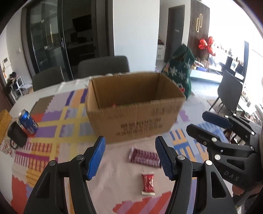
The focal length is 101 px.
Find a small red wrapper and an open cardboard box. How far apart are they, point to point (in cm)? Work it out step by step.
Small red wrapper: at (148, 183), depth ≈ 19.6 cm
Open cardboard box: at (136, 105), depth ≈ 19.5 cm
Offset across the image ≈ 18.7 cm
Depth offset = 19.6 - 19.5 = 0.1 cm
Total distance = sqrt(offset across the image^2 + depth offset^2) = sqrt(18.7^2 + 0.1^2) = 18.7 cm
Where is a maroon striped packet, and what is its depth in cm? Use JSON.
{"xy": [143, 158], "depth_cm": 25.5}
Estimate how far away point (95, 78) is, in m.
0.28
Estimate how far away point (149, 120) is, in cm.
24.0
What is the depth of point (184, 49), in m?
0.33
